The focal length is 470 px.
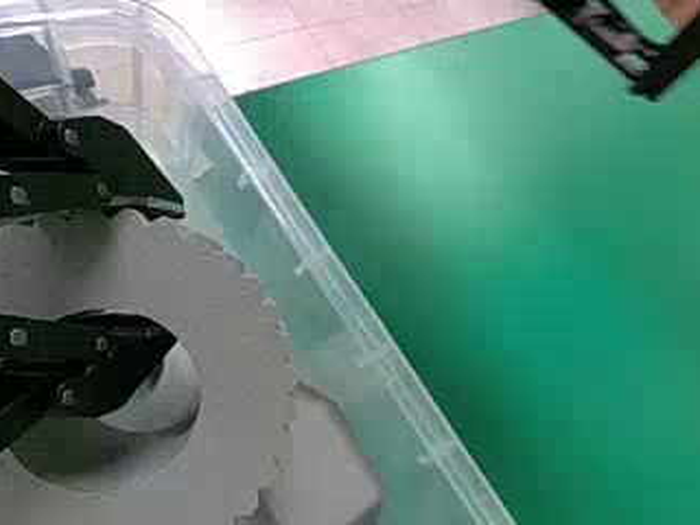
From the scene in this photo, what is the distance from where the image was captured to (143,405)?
0.193 meters

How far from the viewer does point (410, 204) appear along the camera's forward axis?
16.03 inches

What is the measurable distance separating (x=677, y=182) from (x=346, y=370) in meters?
0.541

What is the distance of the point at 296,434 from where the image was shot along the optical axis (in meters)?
0.219

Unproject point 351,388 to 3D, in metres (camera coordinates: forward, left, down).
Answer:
(0.220, -0.001, 0.059)

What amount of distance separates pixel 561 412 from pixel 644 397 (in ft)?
0.342

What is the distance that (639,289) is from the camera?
469mm

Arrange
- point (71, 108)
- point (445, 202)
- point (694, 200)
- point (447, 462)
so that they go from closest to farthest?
point (447, 462) < point (71, 108) < point (445, 202) < point (694, 200)

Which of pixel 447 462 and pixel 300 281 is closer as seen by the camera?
pixel 447 462

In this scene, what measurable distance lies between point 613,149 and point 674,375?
0.256 m

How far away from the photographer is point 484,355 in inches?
15.01

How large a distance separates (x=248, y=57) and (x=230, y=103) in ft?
4.570

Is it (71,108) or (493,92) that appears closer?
(71,108)

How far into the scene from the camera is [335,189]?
15.29 inches

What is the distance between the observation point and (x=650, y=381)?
433mm

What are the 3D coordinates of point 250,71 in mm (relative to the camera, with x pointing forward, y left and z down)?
(1457, 301, -584)

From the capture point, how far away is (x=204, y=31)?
1.447 meters

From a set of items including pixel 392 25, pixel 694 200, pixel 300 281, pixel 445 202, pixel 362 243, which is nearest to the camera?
pixel 300 281

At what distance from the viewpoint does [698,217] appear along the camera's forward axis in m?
0.543

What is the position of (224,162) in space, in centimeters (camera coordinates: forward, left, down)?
(22.2, 5.8, -4.6)

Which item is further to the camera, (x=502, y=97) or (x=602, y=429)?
(x=502, y=97)

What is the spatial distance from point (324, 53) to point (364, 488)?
157.9 centimetres

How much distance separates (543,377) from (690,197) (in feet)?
1.126
